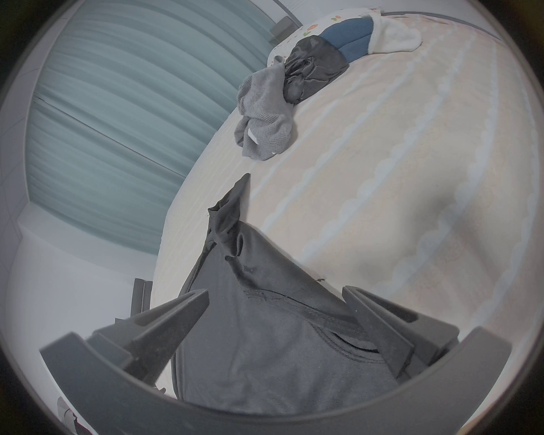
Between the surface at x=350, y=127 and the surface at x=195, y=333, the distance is 46.9 cm.
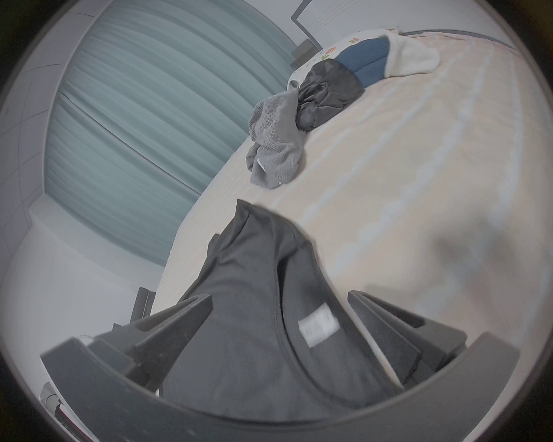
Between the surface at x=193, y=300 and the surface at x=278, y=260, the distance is 10.9 cm.
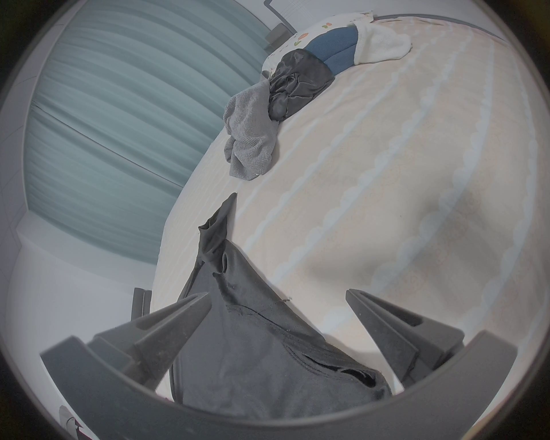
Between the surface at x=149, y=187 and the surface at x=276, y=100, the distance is 164.6 cm.
